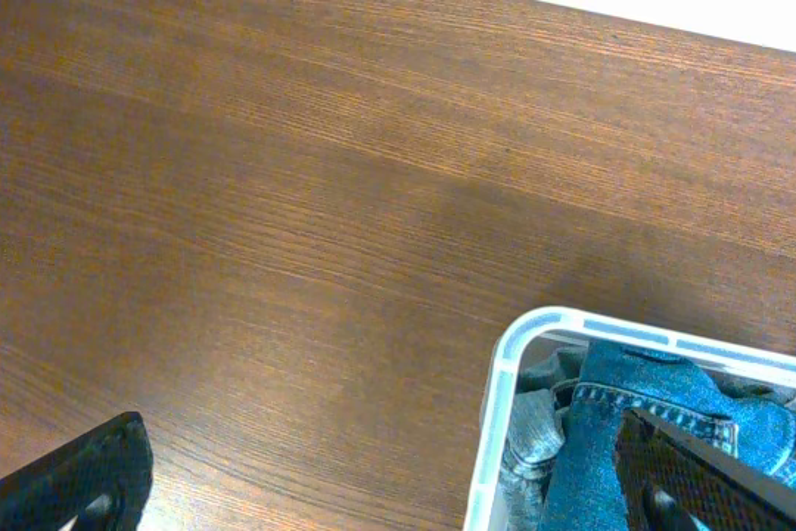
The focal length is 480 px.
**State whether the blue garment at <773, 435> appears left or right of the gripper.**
I'd say right.

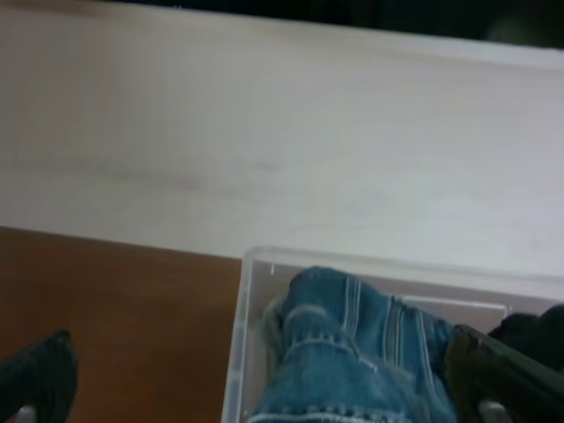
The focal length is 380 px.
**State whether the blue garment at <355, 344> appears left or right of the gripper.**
I'd say right.

